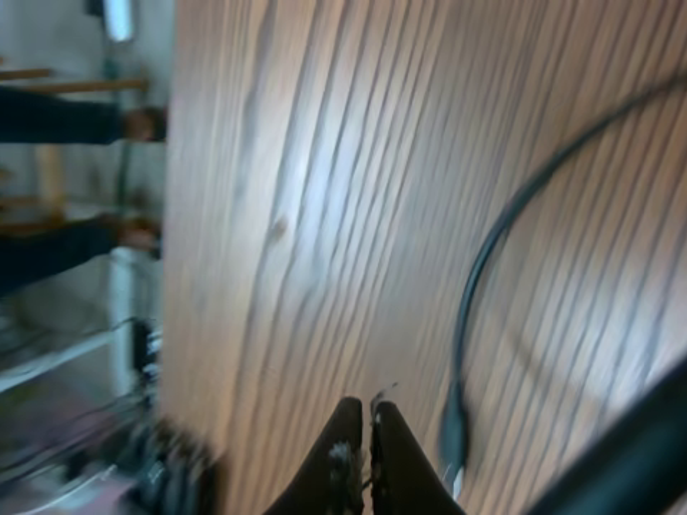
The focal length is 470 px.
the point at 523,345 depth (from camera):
186 mm
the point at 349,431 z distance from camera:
77 mm
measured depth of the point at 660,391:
163 mm
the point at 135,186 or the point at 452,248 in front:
the point at 452,248
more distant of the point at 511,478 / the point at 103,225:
the point at 103,225
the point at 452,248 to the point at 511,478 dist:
107 mm
